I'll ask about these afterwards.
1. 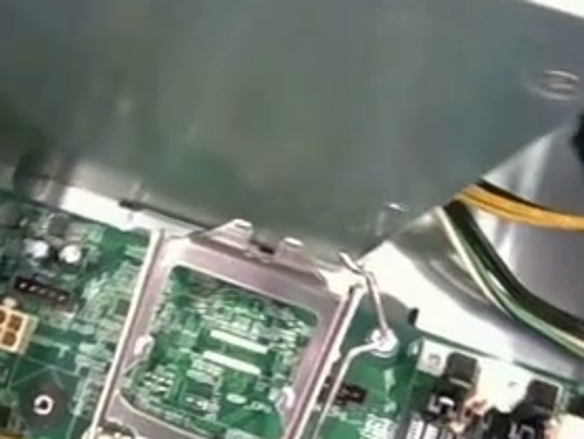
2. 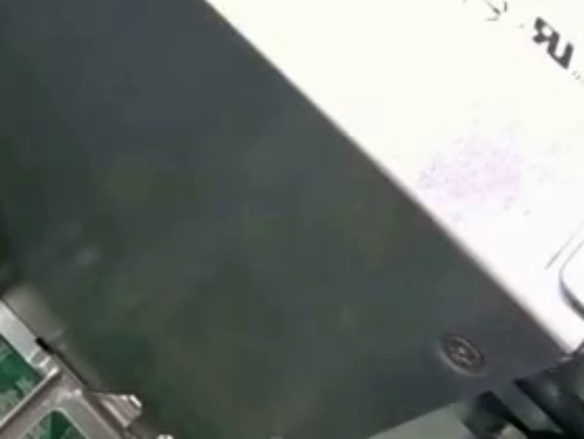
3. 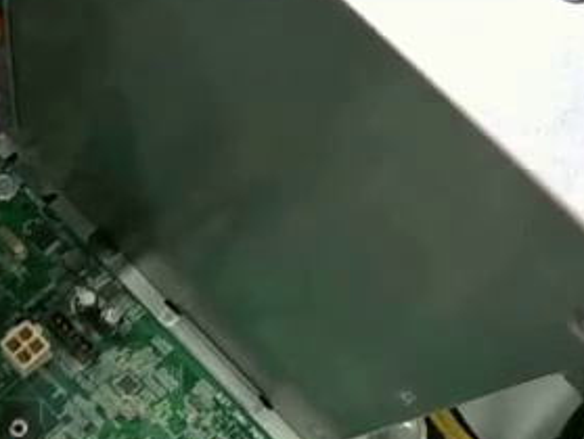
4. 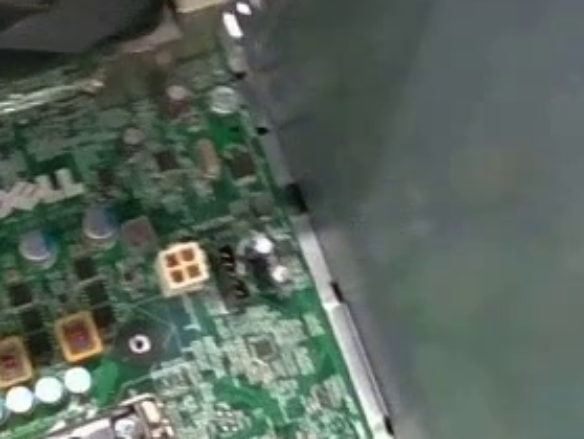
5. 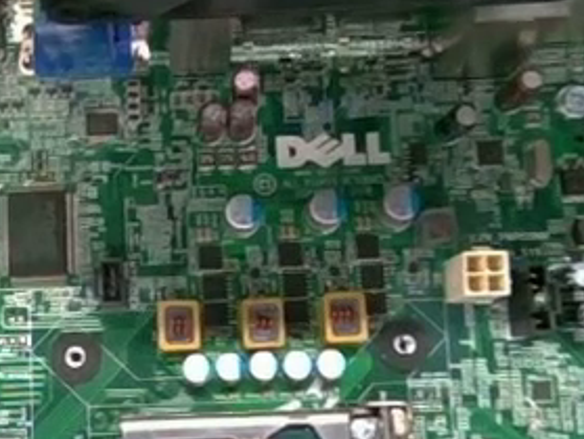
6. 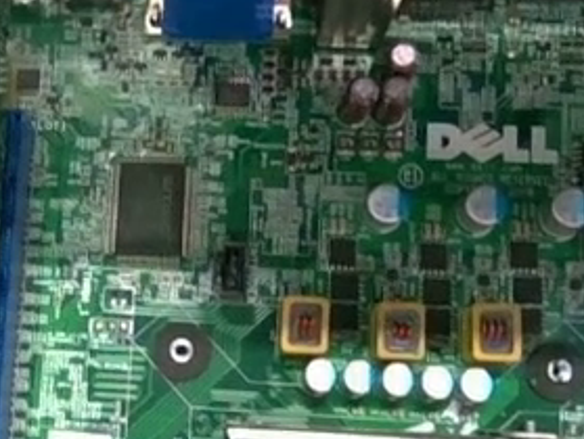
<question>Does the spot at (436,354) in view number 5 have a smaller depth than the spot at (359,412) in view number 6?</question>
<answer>No</answer>
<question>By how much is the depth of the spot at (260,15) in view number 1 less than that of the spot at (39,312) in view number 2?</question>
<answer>10.0 centimetres</answer>
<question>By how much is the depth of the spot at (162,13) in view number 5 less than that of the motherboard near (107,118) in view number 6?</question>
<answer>2.9 centimetres</answer>
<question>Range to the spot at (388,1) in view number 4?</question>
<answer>17.0 centimetres</answer>
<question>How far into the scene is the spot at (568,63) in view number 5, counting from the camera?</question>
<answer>21.6 centimetres</answer>
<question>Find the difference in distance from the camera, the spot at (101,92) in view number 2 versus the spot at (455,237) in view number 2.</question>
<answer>2.8 centimetres</answer>
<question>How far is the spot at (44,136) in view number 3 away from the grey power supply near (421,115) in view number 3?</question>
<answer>14.2 centimetres</answer>
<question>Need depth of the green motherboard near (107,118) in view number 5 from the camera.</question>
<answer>19.6 centimetres</answer>
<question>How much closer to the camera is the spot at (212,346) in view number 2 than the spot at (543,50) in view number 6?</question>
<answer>4.5 centimetres</answer>
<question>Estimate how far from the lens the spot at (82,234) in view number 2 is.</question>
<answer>15.2 centimetres</answer>
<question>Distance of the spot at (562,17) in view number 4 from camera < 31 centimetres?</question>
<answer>Yes</answer>
